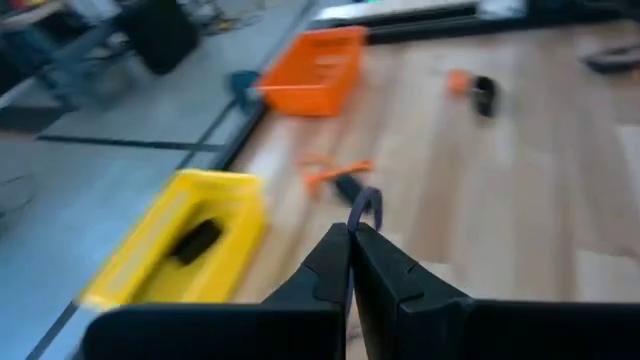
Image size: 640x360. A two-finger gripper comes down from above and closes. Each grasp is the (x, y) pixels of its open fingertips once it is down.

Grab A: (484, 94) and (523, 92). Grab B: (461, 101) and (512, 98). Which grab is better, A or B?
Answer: B

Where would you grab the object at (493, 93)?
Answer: [[464, 100], [508, 99]]

